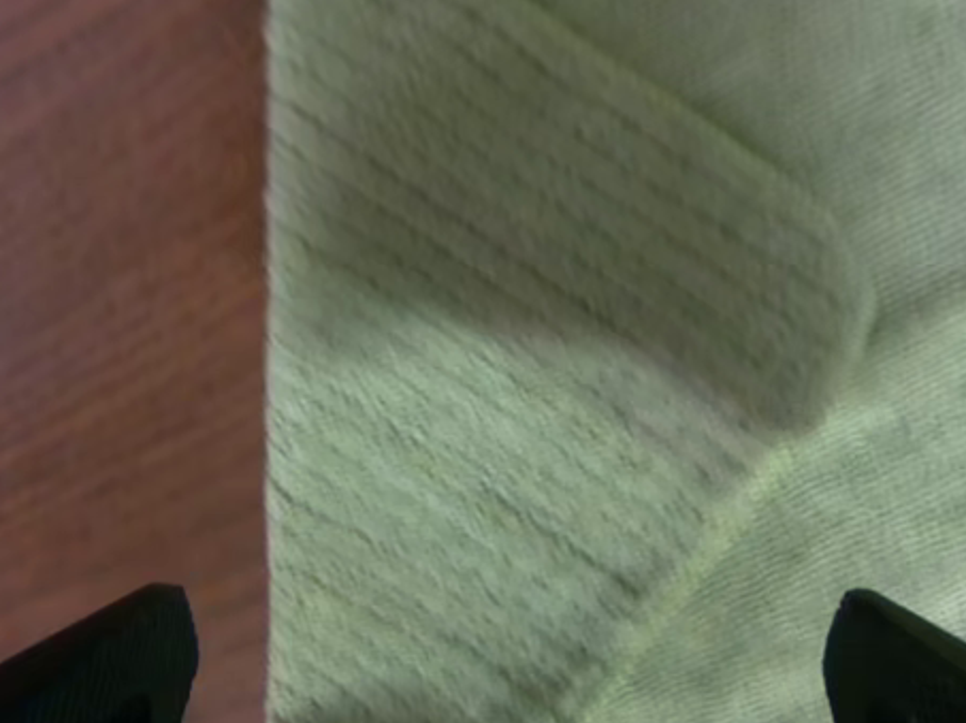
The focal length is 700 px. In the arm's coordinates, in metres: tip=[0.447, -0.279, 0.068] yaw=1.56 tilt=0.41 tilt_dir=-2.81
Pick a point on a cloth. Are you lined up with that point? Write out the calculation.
Cloth: pixel (726, 250)
Spot straight below the gripper: (541, 498)
Gap right in the picture: about 0.040 m
Gap up in the picture: about 0.057 m
Picture right, in the arm's axes = (cos(yaw), sin(yaw)) = (cos(1.56), sin(1.56)) = (0.011, 1.000)
Picture up, in the arm's axes = (-sin(yaw), cos(yaw)) = (-1.000, 0.011)
Move = gap right * picture right + gap up * picture up = 0.040 * (0.011, 1.000) + 0.057 * (-1.000, 0.011) = (-0.057, 0.041) m
Goal = tip + move = (0.447, -0.279) + (-0.057, 0.041) = (0.390, -0.238) m
Distance to move = sqrt((-0.057)^2 + 0.041^2) = 0.070 m
Lined up (within 0.02 m)? 0.070 >= 0.02, so no
